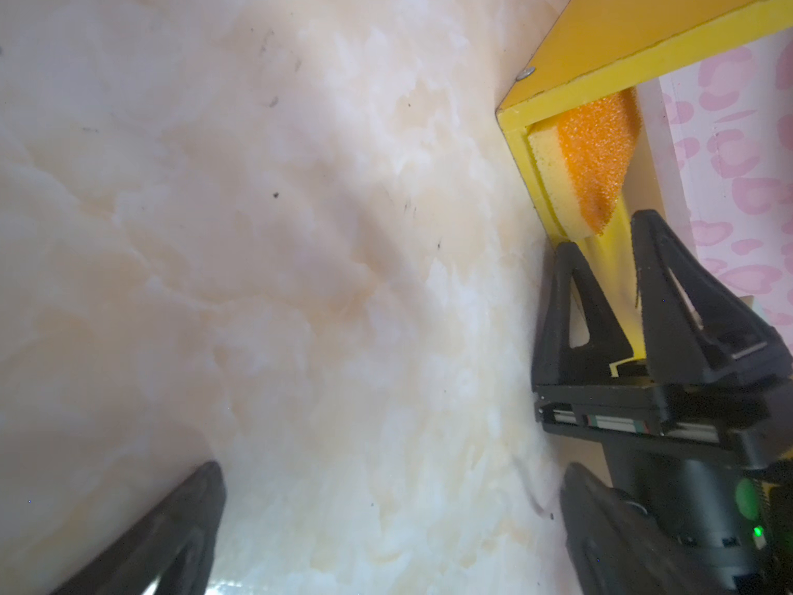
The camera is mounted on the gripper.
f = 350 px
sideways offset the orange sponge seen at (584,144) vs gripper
right by 10.7 cm
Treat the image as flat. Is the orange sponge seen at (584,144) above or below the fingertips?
above
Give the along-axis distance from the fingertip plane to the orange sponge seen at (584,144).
about 13.5 cm
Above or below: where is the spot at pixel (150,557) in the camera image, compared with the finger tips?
below
